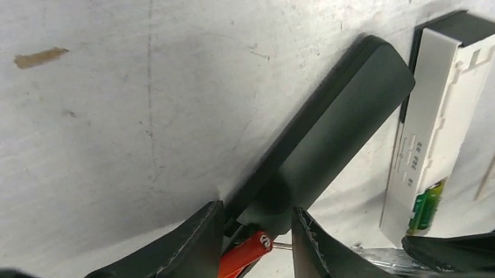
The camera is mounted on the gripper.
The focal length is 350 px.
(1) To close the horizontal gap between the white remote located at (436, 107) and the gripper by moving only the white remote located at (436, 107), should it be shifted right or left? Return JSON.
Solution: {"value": "left"}
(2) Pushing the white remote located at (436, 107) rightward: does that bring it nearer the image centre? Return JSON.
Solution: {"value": "no"}
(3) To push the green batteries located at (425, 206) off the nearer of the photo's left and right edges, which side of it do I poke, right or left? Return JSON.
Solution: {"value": "left"}
